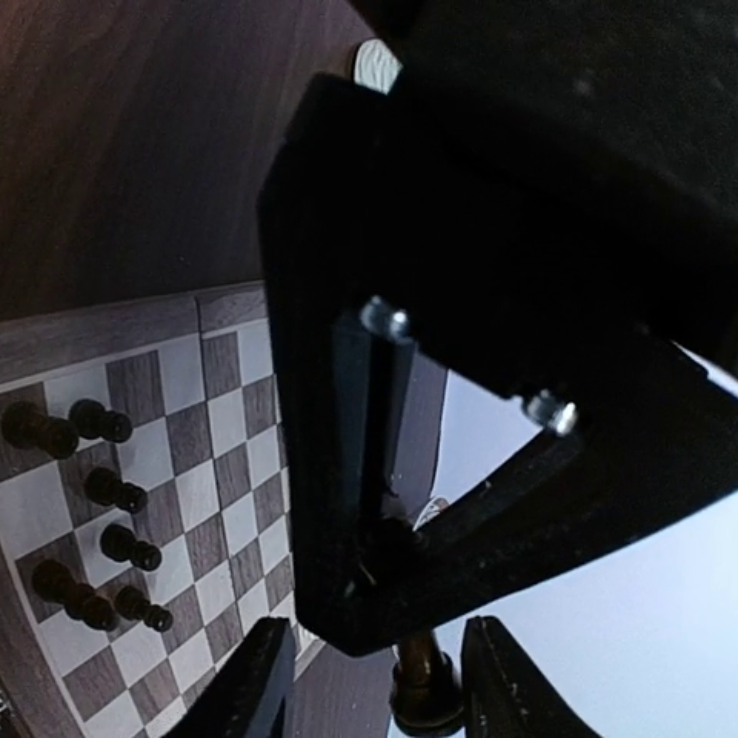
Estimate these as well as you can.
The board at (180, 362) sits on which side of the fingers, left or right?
Left

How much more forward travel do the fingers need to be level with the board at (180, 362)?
Approximately 5.8 in

